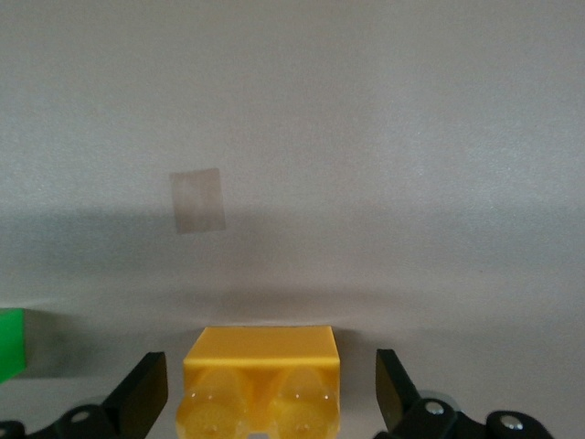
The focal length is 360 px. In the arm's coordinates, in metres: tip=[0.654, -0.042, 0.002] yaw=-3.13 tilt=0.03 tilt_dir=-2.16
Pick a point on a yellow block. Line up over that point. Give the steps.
Yellow block: pixel (263, 384)
Where the gripper would land: (273, 357)
Gap right in the image: about -0.002 m
Gap up in the image: about 0.000 m
Image right, in the arm's axes = (cos(yaw), sin(yaw)) = (cos(-3.13), sin(-3.13)) = (-1.000, -0.012)
Image up, in the arm's axes = (-sin(yaw), cos(yaw)) = (0.012, -1.000)
Move = gap right * image right + gap up * image up = -0.002 * (-1.000, -0.012) + 0.000 * (0.012, -1.000) = (0.002, 0.000) m
Target = tip + move = (0.654, -0.042) + (0.002, 0.000) = (0.656, -0.042) m
Length of the move = sqrt(0.002^2 + 0.000^2) = 0.002 m
Lined up before the move (within 0.02 m)? 0.002 < 0.02, so yes
